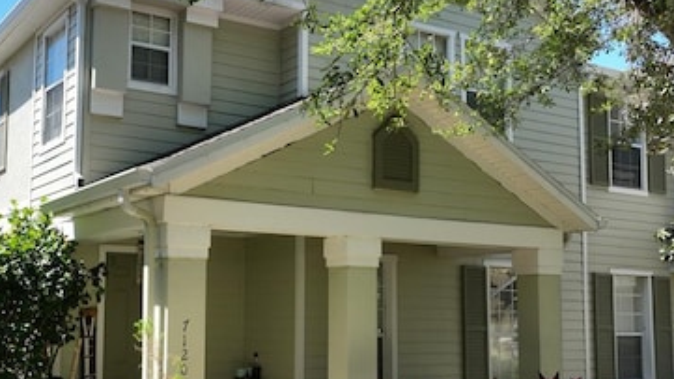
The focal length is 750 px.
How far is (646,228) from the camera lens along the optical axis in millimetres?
13996

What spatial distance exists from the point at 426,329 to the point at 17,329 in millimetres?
5866

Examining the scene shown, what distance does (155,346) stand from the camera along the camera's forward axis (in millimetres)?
6751

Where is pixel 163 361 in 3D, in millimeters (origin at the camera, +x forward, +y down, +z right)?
(6673, 1585, -1600)

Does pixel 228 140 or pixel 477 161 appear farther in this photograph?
pixel 477 161

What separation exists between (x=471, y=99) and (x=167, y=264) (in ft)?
21.5

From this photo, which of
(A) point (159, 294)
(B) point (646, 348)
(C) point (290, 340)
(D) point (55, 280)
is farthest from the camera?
(B) point (646, 348)

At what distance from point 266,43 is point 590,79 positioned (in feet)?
14.9

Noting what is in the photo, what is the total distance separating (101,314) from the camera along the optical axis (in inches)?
380

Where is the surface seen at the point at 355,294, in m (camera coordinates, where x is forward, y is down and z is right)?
(7.94, 1.11, 0.19)

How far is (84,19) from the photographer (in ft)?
28.8

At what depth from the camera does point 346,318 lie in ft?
25.7

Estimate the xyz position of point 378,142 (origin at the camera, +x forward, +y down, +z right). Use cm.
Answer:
(847, -51, 44)

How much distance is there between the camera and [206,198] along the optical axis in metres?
7.07

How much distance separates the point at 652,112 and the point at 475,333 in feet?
13.1

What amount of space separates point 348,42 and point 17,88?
617cm

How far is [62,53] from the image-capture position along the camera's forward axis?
945cm

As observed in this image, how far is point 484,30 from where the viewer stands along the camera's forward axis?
32.4 ft

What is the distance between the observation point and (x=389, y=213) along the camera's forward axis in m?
8.47

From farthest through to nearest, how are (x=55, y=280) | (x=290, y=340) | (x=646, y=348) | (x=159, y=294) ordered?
1. (x=646, y=348)
2. (x=290, y=340)
3. (x=55, y=280)
4. (x=159, y=294)

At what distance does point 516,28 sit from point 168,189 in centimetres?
555

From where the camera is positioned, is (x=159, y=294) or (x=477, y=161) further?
(x=477, y=161)

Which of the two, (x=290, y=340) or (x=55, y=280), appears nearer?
(x=55, y=280)
